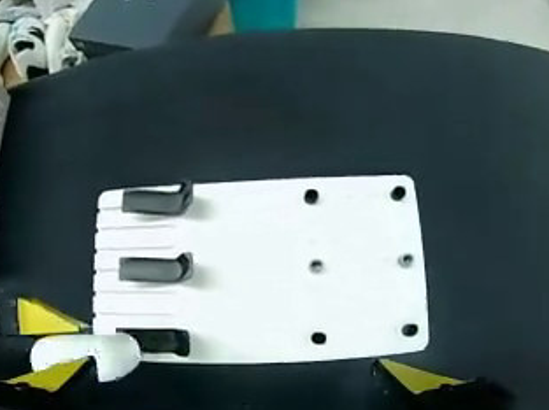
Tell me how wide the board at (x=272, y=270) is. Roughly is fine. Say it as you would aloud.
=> Six inches
